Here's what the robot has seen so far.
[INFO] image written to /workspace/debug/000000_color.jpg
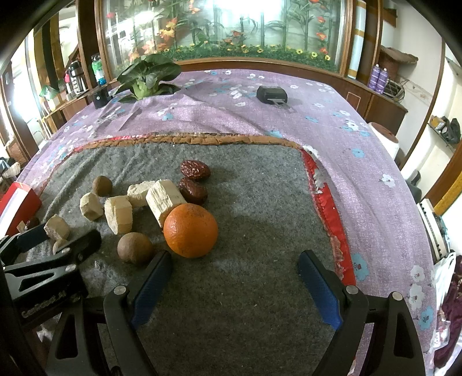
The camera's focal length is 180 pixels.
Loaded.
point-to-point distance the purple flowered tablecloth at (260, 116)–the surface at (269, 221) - 8 inches
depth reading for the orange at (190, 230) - 4 inches
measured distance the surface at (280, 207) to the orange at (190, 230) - 3 inches
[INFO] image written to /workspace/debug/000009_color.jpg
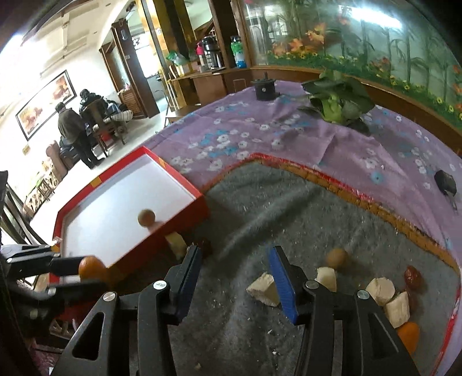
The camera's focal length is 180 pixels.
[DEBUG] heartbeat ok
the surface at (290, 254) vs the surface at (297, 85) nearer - The surface at (290, 254)
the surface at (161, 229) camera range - 7 inches
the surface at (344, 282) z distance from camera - 5 inches
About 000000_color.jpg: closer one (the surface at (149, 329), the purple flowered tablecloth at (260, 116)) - The surface at (149, 329)
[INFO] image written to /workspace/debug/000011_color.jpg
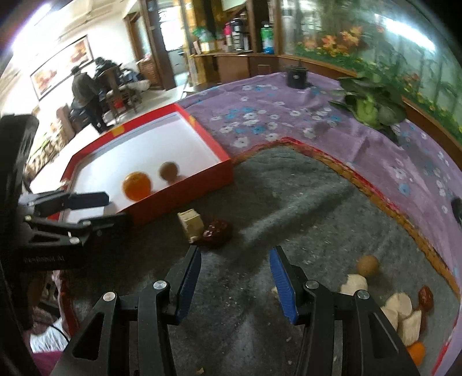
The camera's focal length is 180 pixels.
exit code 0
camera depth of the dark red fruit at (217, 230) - 6 inches
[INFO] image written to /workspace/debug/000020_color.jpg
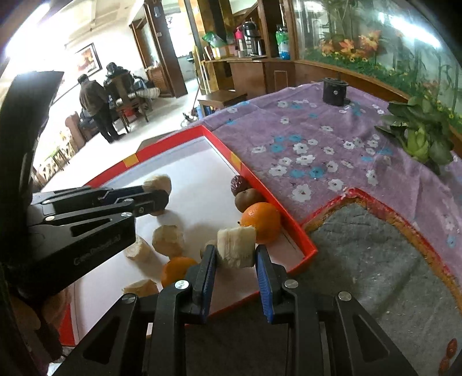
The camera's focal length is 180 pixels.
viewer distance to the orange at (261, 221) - 5 inches
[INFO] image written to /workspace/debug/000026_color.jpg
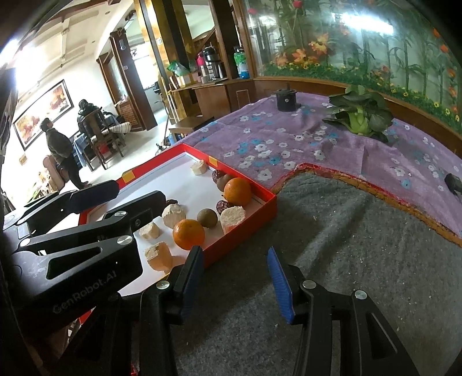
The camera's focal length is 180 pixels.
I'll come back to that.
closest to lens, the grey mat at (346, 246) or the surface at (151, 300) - The surface at (151, 300)
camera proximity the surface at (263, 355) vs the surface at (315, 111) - The surface at (263, 355)
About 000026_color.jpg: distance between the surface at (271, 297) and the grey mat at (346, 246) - 4 inches
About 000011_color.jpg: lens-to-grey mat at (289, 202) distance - 7 inches
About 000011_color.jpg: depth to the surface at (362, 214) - 6 inches
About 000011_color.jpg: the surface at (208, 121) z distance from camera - 12 inches
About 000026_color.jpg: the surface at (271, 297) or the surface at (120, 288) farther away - The surface at (271, 297)
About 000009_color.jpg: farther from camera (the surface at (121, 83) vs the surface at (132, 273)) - The surface at (121, 83)
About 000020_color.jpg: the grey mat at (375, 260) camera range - 5 inches
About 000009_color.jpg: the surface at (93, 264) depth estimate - 4 inches
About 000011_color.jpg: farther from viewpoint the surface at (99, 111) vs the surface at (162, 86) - The surface at (162, 86)
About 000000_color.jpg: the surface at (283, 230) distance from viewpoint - 5 inches
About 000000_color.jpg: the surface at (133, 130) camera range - 9 inches
